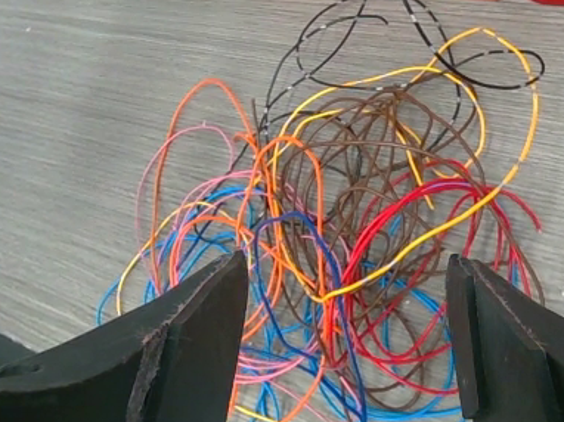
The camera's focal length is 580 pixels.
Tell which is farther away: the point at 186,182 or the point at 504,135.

the point at 186,182

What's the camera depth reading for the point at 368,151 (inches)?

12.7 in

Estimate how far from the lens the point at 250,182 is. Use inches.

12.6 in

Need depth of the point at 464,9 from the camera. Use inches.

12.4 in

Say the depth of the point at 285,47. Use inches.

14.4 in

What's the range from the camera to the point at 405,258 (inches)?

11.6 in

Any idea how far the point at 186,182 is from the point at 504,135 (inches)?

7.7 in

